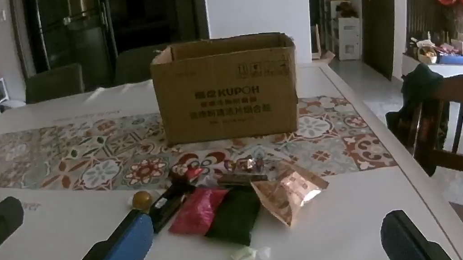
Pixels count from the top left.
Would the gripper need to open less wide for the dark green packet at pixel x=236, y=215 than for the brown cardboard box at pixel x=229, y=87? yes
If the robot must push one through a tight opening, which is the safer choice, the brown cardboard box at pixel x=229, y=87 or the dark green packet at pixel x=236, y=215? the dark green packet
